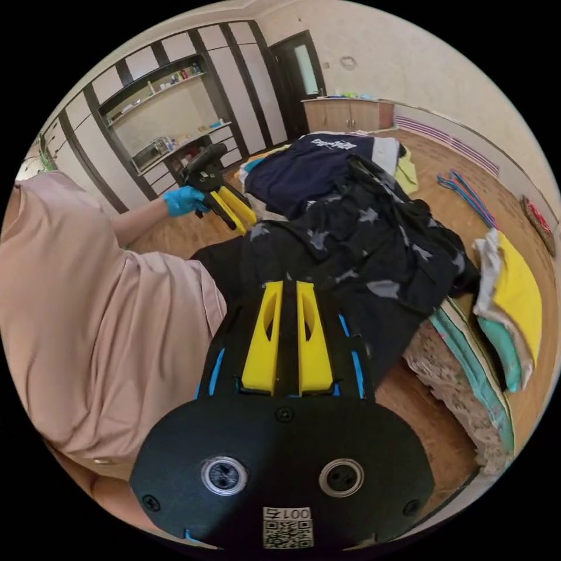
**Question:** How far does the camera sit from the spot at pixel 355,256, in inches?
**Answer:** 11.8 inches

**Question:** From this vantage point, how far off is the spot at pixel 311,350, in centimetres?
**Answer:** 7.1 centimetres

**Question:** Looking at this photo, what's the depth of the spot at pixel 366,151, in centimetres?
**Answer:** 47.6 centimetres

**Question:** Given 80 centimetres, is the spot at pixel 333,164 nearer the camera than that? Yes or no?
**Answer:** yes

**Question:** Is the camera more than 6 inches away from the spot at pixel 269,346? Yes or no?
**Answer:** no

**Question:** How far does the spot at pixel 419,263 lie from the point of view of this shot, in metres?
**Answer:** 0.257 metres

